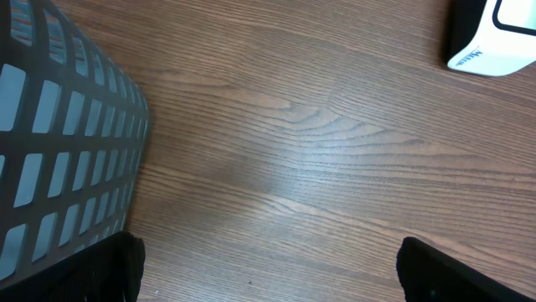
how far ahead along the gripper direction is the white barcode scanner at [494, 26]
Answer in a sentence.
The remaining forward travel before the fingers are even with the white barcode scanner at [494, 26] is 257 millimetres.
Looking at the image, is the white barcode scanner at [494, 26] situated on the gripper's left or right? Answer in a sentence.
In the photo, the white barcode scanner at [494, 26] is found to the right of the gripper.
